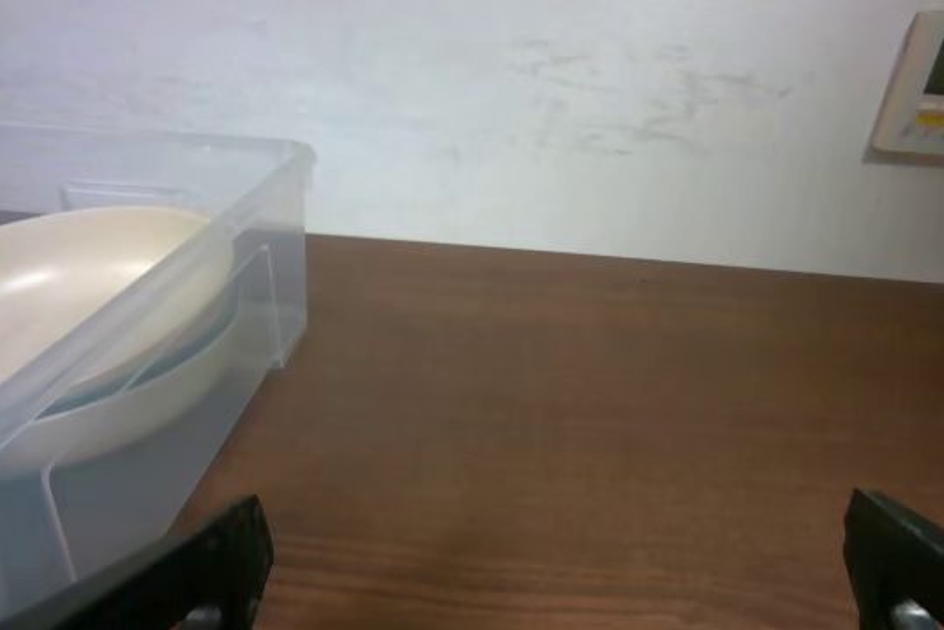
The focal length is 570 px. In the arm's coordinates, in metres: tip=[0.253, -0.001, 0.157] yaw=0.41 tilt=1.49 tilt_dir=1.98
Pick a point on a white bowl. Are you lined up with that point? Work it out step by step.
White bowl: at (64, 258)
Spot straight below the gripper: below the picture
Offset right in the picture ~ -0.321 m
Offset up in the picture ~ 0.285 m
Picture right, in the arm's axes = (cos(yaw), sin(yaw)) = (cos(0.41), sin(0.41)) = (0.917, 0.399)
Picture up, in the arm's axes = (-sin(yaw), cos(yaw)) = (-0.399, 0.917)
Move = offset right * picture right + offset up * picture up = -0.321 * (0.917, 0.399) + 0.285 * (-0.399, 0.917) = (-0.408, 0.133) m
Goal = tip + move = (0.253, -0.001) + (-0.408, 0.133) = (-0.155, 0.132) m
Length of the move = sqrt((-0.408)**2 + 0.133**2) = 0.429 m
Lined up (within 0.02 m)? 0.429 >= 0.02, so no
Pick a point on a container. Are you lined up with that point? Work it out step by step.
Container: at (87, 493)
Spot straight below the gripper: below the picture
Offset right in the picture ~ -0.161 m
Offset up in the picture ~ 0.082 m
Picture right, in the arm's axes = (cos(yaw), sin(yaw)) = (cos(0.41), sin(0.41)) = (0.917, 0.399)
Picture up, in the arm's axes = (-sin(yaw), cos(yaw)) = (-0.399, 0.917)
Move = offset right * picture right + offset up * picture up = -0.161 * (0.917, 0.399) + 0.082 * (-0.399, 0.917) = (-0.180, 0.011) m
Goal = tip + move = (0.253, -0.001) + (-0.180, 0.011) = (0.073, 0.010) m
Length of the move = sqrt((-0.180)**2 + 0.011**2) = 0.180 m
Lined up (within 0.02 m)? 0.180 >= 0.02, so no
